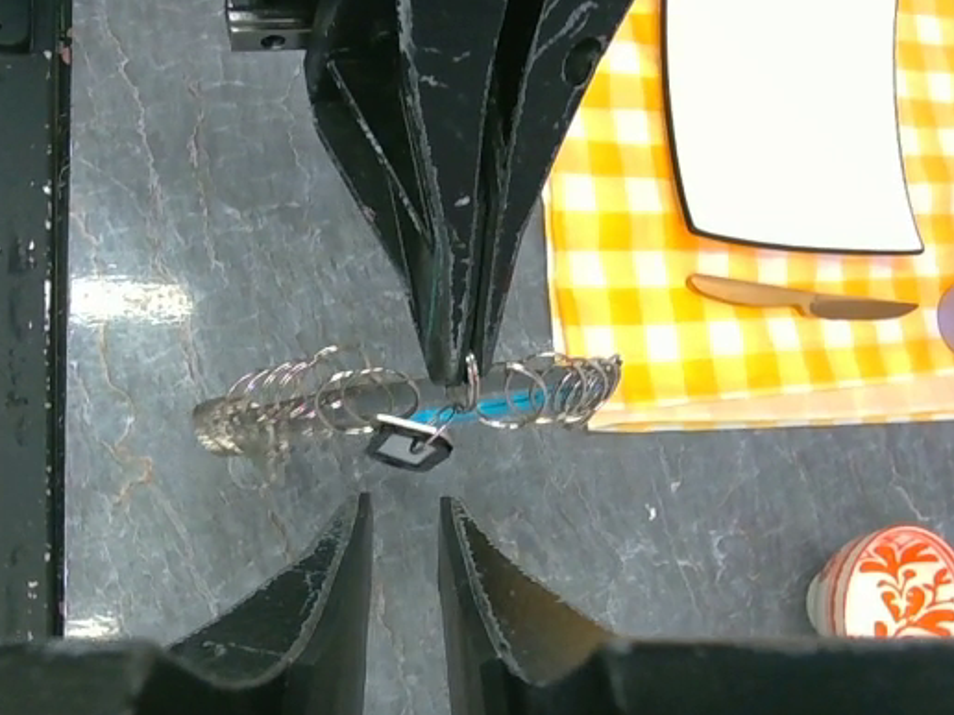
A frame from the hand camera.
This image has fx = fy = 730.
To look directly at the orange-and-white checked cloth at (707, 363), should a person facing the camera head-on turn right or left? left
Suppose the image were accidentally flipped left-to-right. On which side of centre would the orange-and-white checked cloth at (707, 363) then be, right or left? left
